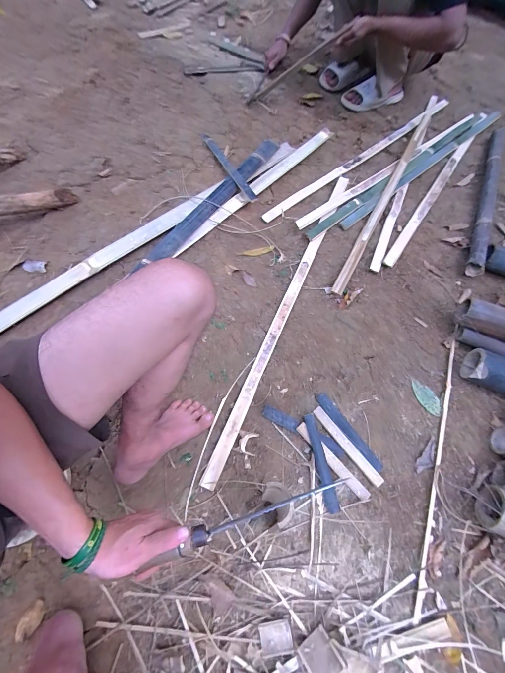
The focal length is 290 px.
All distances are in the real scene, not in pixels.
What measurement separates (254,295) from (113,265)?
414mm

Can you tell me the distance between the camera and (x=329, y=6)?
1194 mm

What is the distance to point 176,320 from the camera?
1.266ft

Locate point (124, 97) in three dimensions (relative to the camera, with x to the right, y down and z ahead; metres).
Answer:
(-0.470, -0.881, 1.056)

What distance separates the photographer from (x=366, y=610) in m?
0.55

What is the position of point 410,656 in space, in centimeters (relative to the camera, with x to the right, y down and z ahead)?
(28.8, 58.6, 52.5)

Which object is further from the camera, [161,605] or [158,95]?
[158,95]

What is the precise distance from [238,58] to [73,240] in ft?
3.13

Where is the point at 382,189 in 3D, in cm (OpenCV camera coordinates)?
(44.0, -49.9, 97.3)

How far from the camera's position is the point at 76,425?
394 mm

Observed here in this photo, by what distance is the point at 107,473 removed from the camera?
0.66 meters

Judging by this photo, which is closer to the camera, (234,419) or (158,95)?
(234,419)

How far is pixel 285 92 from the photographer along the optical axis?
1141 millimetres

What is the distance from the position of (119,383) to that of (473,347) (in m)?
0.86

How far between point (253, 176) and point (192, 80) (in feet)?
1.75

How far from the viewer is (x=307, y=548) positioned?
60.3cm

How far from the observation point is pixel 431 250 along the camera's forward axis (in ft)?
2.92

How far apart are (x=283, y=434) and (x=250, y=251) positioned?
54.7 centimetres

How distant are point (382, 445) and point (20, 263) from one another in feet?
3.55

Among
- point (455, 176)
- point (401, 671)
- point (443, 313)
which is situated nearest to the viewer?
point (401, 671)

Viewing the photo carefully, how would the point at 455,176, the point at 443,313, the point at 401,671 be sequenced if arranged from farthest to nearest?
the point at 455,176 > the point at 443,313 > the point at 401,671

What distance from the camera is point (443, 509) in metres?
0.63

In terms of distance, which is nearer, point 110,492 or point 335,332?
point 110,492
